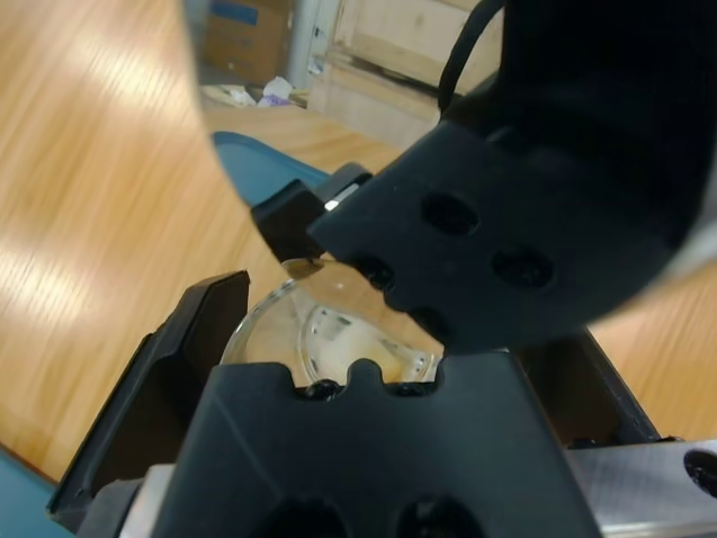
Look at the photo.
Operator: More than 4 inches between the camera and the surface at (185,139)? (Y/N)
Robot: Y
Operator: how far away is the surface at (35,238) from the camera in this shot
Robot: I'd say 8.5 inches.
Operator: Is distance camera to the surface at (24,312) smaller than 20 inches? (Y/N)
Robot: Y
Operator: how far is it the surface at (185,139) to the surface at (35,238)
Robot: Best guess: 4.6 inches.
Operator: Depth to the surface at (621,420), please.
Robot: 2.6 inches.
